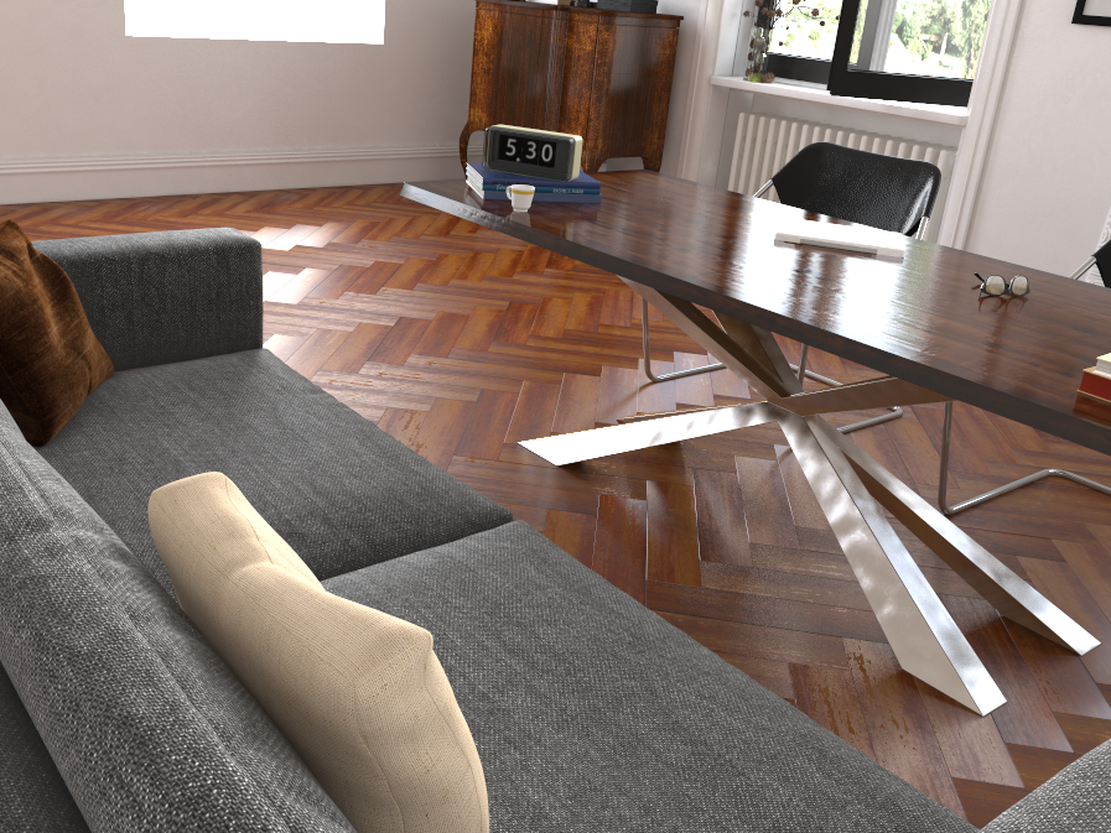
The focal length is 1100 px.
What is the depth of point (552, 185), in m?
3.204
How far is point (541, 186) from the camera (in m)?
3.209
